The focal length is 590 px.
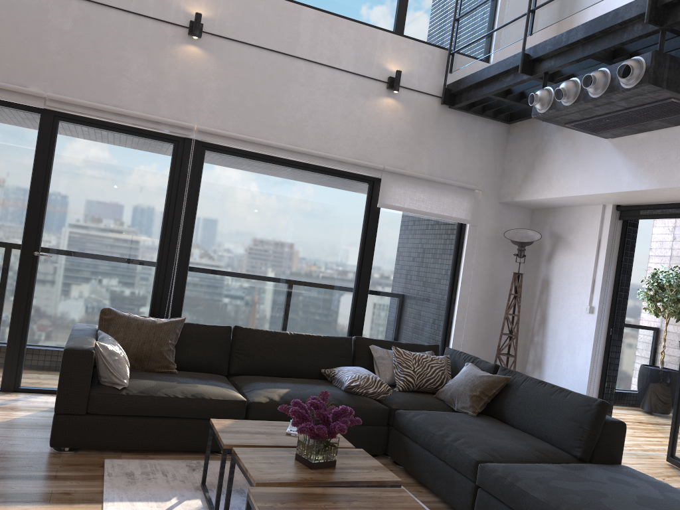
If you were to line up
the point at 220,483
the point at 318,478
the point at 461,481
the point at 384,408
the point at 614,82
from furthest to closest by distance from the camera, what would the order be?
the point at 384,408 → the point at 614,82 → the point at 461,481 → the point at 220,483 → the point at 318,478

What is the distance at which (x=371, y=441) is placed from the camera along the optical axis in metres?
3.85

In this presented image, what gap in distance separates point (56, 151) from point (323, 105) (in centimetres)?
209

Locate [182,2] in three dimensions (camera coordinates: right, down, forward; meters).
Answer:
(-1.20, -1.99, 4.49)

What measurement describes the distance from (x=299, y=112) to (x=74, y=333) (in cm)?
244

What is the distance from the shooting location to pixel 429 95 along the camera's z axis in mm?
5282

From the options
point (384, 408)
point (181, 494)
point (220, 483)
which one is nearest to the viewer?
point (220, 483)

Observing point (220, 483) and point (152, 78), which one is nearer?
point (220, 483)

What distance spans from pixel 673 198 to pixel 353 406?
2.73m

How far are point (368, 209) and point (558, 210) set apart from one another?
5.80 ft

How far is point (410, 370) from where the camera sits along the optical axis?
14.3ft

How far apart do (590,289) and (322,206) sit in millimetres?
2346

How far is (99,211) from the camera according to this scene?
174 inches

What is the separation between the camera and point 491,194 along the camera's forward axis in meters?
5.56

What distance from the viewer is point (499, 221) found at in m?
5.61

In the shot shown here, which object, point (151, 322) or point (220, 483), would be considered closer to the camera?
point (220, 483)

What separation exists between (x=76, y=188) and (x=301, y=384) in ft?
7.21

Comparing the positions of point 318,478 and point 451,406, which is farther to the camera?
point 451,406

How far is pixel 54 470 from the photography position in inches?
117

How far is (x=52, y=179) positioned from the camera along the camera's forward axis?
4.29m

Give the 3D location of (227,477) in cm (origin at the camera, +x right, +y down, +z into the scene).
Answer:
(-61, 116, 319)

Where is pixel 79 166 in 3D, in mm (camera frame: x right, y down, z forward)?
(-1927, -723, 4354)

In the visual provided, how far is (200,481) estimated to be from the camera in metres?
3.08
